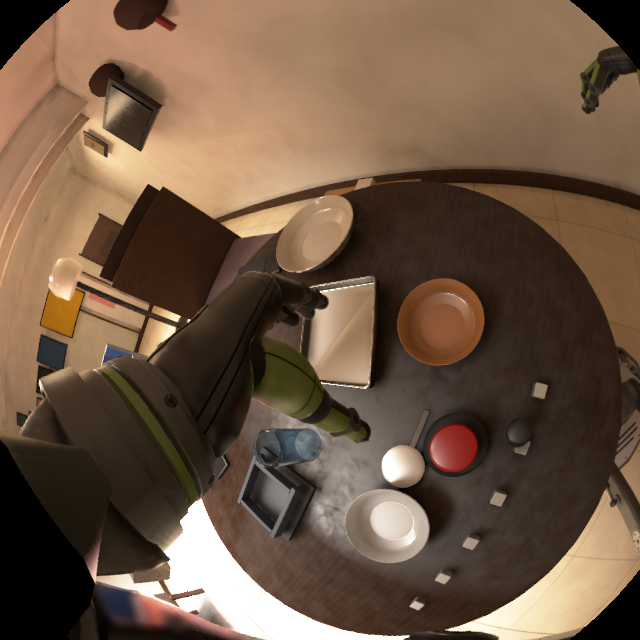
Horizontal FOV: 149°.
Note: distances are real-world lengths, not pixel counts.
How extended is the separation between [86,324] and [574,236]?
268.35 inches

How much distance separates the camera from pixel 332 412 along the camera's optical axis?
127mm

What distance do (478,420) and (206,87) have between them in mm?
2227

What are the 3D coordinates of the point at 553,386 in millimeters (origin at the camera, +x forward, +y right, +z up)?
(251, 370, -105)

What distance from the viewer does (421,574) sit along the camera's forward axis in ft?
0.787

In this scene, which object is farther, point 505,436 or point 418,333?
point 418,333

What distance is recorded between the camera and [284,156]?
5.633 ft

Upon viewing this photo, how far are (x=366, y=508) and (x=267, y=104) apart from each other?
80.53 inches

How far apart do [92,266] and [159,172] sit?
9.254 ft

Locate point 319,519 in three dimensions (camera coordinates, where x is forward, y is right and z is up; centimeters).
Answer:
(39.8, -0.1, -42.2)

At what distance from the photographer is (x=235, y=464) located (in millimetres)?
586

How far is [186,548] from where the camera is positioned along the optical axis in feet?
5.265

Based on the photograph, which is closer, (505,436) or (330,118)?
(505,436)

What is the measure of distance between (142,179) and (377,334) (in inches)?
164.62

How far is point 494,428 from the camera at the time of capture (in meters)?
0.293

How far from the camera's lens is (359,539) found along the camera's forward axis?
0.320 m

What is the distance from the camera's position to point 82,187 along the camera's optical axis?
271.7 centimetres

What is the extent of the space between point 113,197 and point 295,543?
599.6cm

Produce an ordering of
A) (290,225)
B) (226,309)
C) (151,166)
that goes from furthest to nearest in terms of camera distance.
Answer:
(151,166) > (290,225) > (226,309)

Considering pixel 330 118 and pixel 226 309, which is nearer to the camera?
pixel 226 309

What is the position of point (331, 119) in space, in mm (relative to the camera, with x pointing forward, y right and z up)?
(1212, 75, 1300)

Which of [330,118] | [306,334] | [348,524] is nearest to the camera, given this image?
[348,524]

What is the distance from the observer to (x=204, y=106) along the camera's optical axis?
1236 millimetres
